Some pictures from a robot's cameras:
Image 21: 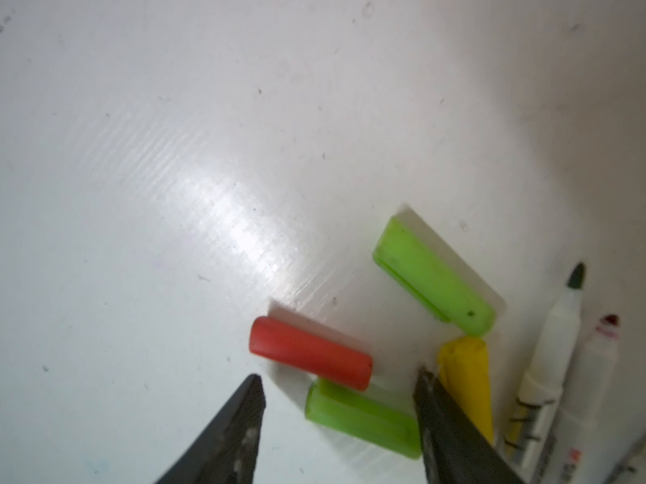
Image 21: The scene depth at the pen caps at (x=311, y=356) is 3.6in.
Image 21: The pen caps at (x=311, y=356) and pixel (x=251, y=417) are 0.9in apart.
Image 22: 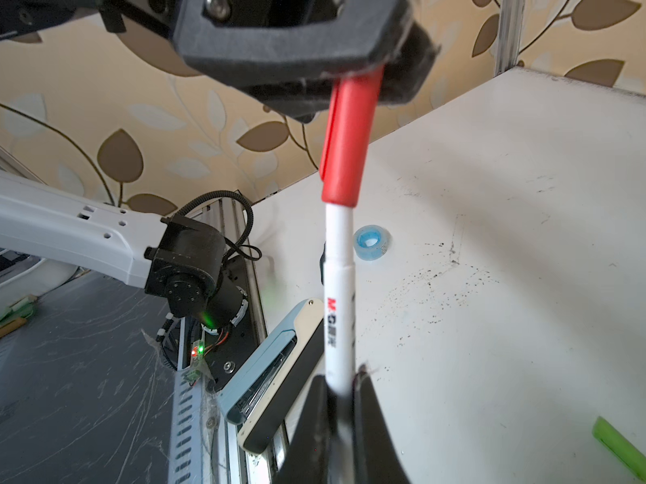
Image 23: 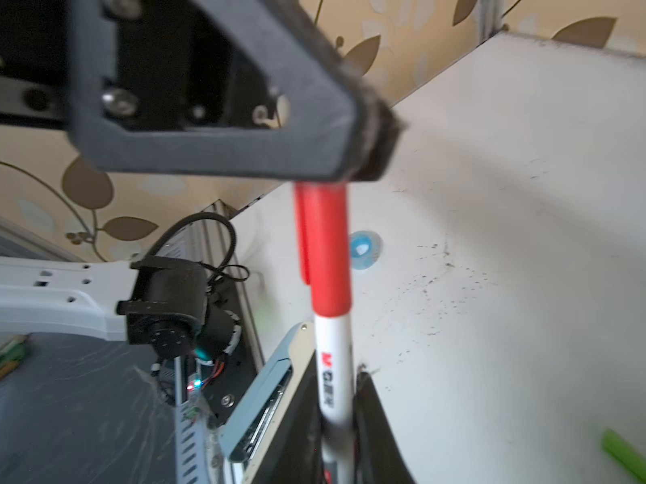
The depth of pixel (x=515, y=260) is 11.9in.
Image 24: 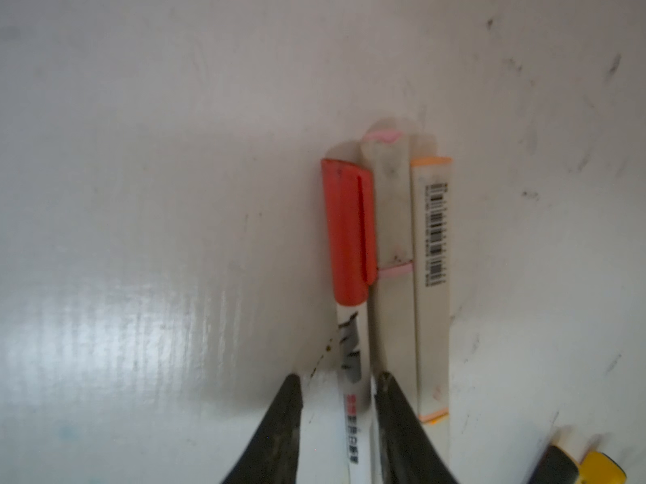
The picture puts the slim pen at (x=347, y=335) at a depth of 3.5in.
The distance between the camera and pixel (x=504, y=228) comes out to 4.0in.
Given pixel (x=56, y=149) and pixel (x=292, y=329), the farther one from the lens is pixel (x=292, y=329).
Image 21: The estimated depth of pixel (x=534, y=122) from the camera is 2.8in.
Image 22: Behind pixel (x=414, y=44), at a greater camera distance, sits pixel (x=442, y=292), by 10.2in.
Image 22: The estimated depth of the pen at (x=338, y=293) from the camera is 3.1in.
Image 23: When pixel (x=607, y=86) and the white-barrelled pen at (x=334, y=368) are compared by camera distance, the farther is pixel (x=607, y=86).
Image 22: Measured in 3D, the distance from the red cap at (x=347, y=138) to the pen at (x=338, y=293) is 1.6in.
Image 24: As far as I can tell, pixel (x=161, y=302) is 3.2in from the camera.
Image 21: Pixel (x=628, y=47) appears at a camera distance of 2.5in.
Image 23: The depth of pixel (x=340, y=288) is 2.6in.
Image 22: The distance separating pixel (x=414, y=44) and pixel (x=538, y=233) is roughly 14.4in.
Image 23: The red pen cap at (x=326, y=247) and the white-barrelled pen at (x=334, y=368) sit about 1.2in from each other.
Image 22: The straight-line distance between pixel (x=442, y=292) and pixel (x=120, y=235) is 14.0in.
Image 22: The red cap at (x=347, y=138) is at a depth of 2.8in.
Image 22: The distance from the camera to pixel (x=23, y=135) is 18.7in.
